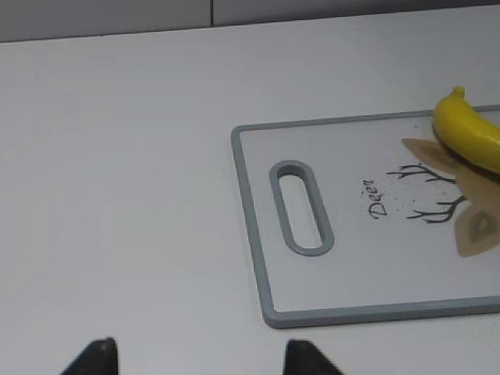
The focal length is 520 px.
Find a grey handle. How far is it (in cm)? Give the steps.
Location: (290, 167)
Endpoints: (279, 215), (322, 201)
Apparent size = √((322 - 279)² + (215 - 201)²) = 45 px
Actual size ≈ 4.0 cm
Depth = focal length × actual size / apparent size = 520 × 4.0 / 45 = 46.2 cm
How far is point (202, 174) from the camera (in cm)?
49.0
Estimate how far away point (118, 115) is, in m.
0.55
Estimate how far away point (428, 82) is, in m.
0.56
